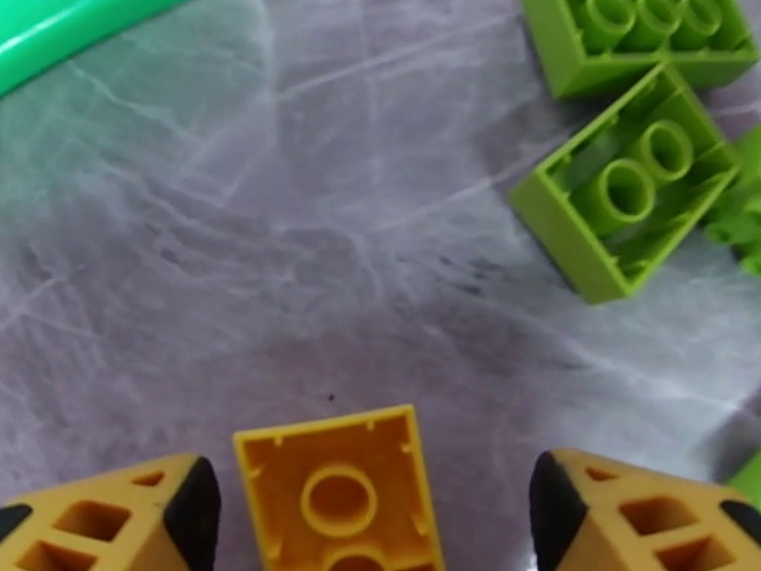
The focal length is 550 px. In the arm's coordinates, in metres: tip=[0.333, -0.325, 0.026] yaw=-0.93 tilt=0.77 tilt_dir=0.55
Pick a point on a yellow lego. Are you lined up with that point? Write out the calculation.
Yellow lego: pixel (342, 498)
Spot straight below the gripper: (391, 478)
Error right in the image: about -0.008 m
Error up in the image: about -0.004 m
Image right, in the arm's axes = (cos(yaw), sin(yaw)) = (cos(-0.93), sin(-0.93)) = (0.598, -0.802)
Image up, in the arm's axes = (-sin(yaw), cos(yaw)) = (0.802, 0.598)
Move = error right * image right + error up * image up = -0.008 * (0.598, -0.802) + (-0.004) * (0.802, 0.598) = (-0.008, 0.004) m
Target = tip + move = (0.333, -0.325) + (-0.008, 0.004) = (0.325, -0.321) m
Distance to move = sqrt((-0.008)^2 + 0.004^2) = 0.009 m
Lined up (within 0.02 m)? 0.009 < 0.02, so yes
